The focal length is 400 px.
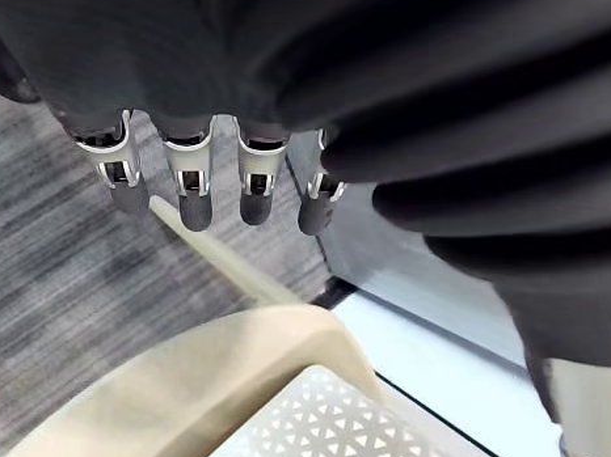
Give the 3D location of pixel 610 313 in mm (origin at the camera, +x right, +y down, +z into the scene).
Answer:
(52, 15, 71)

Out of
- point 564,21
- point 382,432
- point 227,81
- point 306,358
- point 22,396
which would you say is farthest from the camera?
point 22,396

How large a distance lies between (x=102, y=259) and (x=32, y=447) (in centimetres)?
44.5

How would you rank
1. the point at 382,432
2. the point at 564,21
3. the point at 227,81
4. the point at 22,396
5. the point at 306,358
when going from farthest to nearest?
the point at 22,396, the point at 306,358, the point at 382,432, the point at 227,81, the point at 564,21

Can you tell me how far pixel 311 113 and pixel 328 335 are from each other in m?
0.24

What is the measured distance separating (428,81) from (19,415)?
0.79 metres

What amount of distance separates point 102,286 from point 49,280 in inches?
3.03

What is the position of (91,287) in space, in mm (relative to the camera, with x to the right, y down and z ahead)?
(-346, 95, 603)

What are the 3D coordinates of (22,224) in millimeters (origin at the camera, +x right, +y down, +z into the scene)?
(-402, -6, 532)

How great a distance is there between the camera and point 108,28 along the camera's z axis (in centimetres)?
6.2

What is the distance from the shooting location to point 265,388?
0.27m

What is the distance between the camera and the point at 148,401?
0.752 feet

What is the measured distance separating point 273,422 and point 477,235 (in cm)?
21.5

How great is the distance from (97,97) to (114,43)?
2.0 centimetres

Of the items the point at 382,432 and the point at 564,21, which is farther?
the point at 382,432

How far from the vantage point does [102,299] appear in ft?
2.03

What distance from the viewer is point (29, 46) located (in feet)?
0.23

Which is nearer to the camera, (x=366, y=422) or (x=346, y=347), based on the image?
(x=366, y=422)

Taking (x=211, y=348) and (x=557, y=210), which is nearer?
(x=557, y=210)

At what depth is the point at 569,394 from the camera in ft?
0.31

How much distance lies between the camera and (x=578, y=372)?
88mm

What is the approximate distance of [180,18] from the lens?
5.8 centimetres

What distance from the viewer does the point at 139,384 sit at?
224 millimetres
